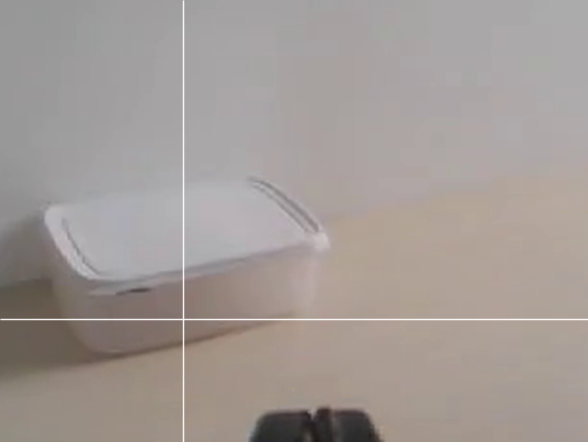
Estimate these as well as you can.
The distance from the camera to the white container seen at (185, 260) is 24.7 inches.
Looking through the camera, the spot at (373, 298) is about 28.0 inches away.
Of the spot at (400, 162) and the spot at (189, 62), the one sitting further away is the spot at (400, 162).
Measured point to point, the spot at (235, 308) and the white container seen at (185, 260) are 2.1 inches apart.
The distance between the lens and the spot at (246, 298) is 25.7 inches.
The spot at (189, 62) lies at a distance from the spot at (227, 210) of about 4.4 inches.
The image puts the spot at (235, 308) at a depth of 25.7 inches.
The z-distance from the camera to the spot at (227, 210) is 27.6 inches.
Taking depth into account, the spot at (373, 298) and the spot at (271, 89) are 7.1 inches apart.
